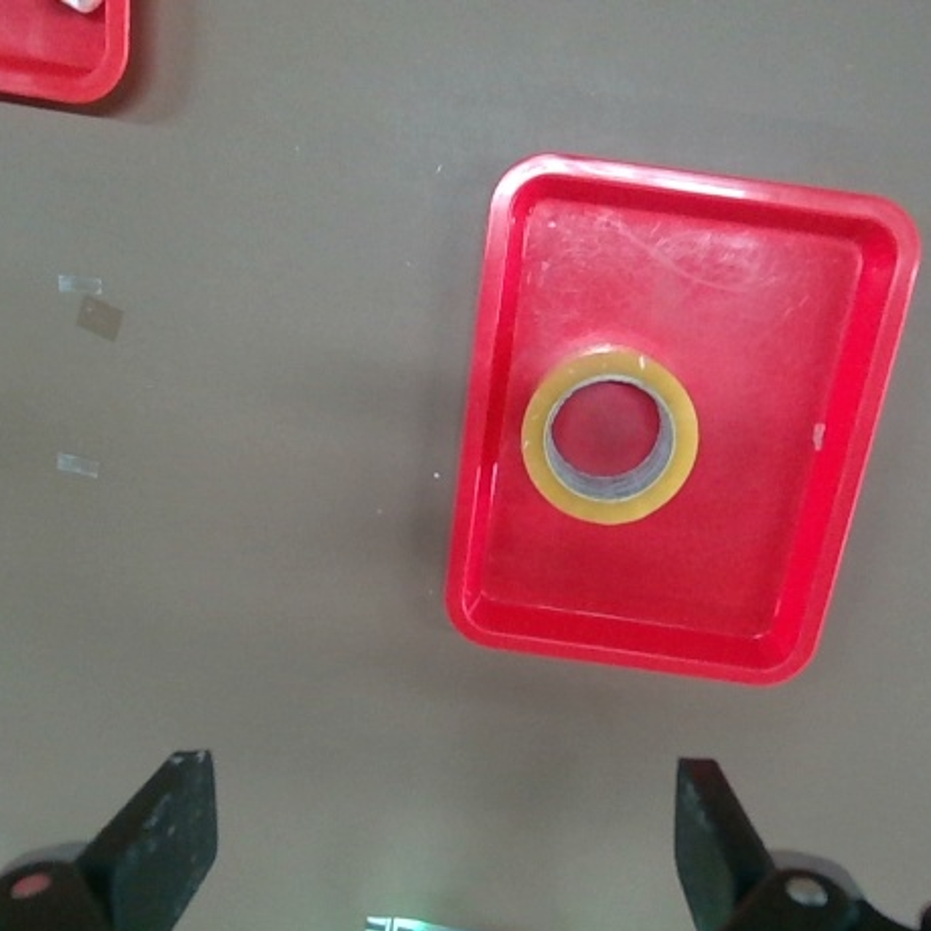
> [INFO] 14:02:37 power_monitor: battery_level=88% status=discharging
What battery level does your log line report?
88%
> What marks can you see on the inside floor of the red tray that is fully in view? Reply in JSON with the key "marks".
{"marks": "light scratches and scuffs"}
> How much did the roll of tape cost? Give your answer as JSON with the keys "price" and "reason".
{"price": null, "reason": "I can't tell the price from the photo"}
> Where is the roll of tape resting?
The roll of tape is in a red tray.
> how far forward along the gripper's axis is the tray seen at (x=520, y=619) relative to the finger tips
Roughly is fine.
Approx. 401 millimeters.
